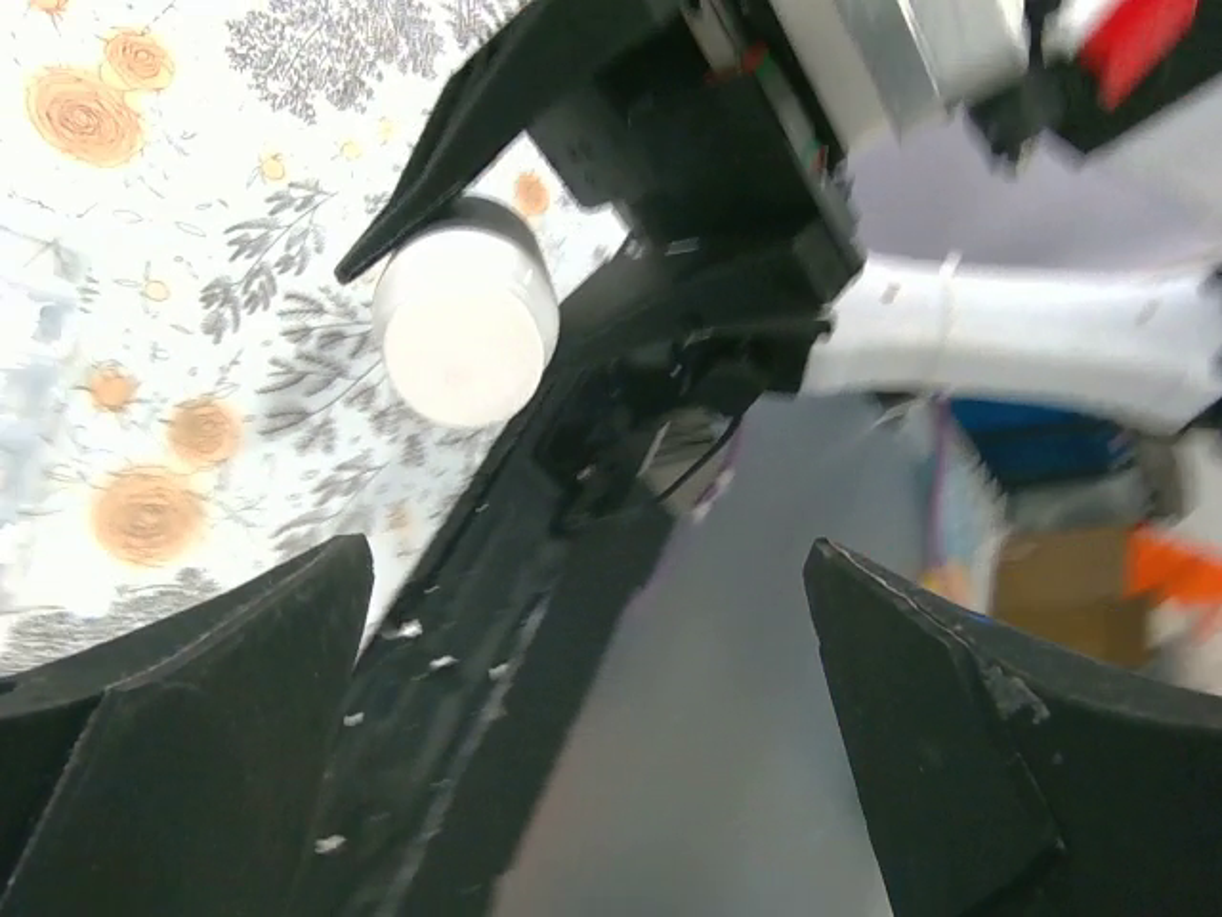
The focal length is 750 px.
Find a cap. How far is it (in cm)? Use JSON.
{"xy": [464, 329], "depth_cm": 17.8}
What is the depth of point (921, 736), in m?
0.098
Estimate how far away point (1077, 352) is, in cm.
36.3
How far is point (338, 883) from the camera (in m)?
0.325
